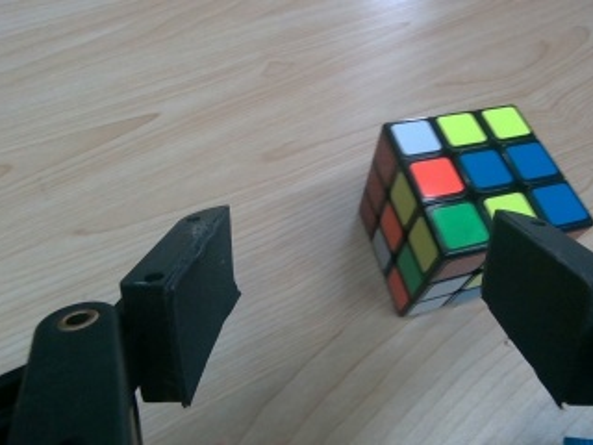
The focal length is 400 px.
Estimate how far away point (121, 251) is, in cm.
17.2
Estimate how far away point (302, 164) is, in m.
0.204
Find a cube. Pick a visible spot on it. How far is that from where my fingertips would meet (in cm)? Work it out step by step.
Where the fingertips would meet: pixel (356, 249), depth: about 11.4 cm
Cube: pixel (462, 199), depth: about 13.1 cm
Ahead = object depth - fingertip depth = 13.1 - 11.4 = 1.7 cm
Right of the fingertips: about 3.6 cm
Down from the fingertips: about -1.5 cm
Distance = sqrt(ahead^2 + right^2 + down^2) = sqrt(1.7^2 + 3.6^2 + (-1.5)^2) = 4.3 cm
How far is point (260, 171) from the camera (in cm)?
19.9
